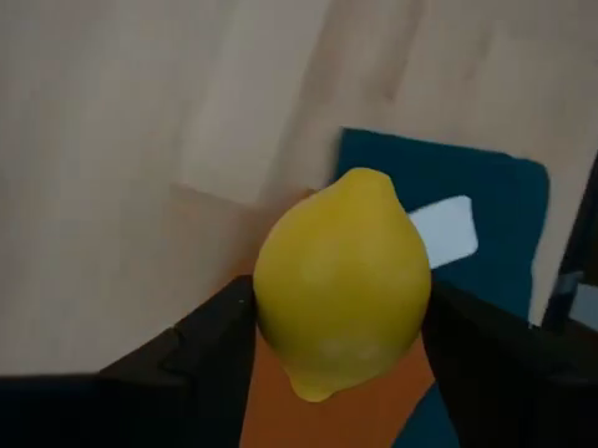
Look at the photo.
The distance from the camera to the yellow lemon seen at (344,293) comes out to 9 cm.
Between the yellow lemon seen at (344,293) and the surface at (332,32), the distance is 16 cm.
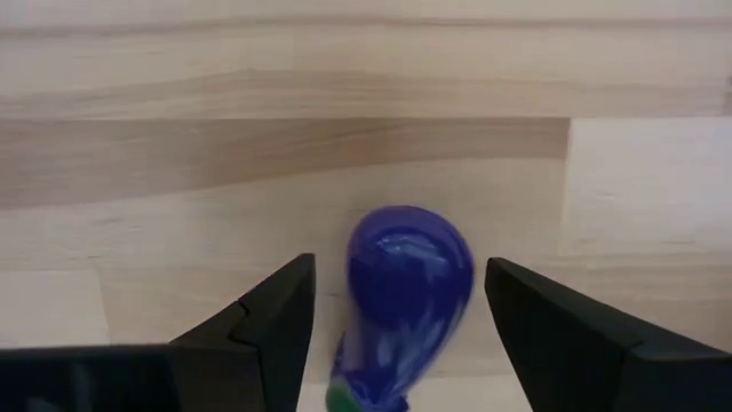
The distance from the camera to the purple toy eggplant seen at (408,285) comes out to 10 cm.
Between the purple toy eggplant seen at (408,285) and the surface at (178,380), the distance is 7 cm.
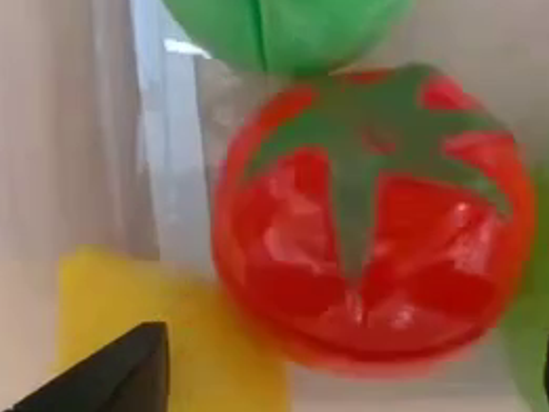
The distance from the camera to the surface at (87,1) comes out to 15 cm.
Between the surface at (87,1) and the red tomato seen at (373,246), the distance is 9 cm.
